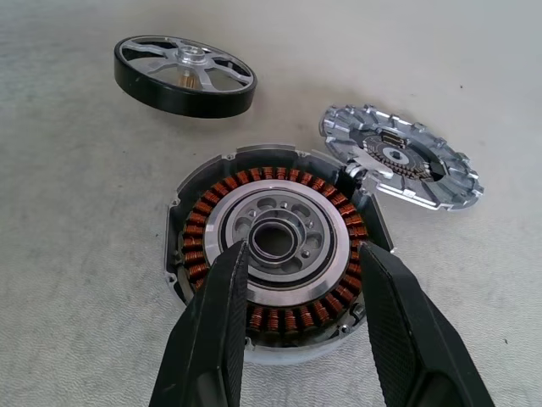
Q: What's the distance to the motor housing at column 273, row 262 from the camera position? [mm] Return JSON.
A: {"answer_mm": 127}
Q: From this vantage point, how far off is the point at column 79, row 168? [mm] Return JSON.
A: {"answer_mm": 176}
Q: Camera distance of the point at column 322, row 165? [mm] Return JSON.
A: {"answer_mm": 162}
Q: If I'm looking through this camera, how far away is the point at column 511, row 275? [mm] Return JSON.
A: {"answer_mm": 162}
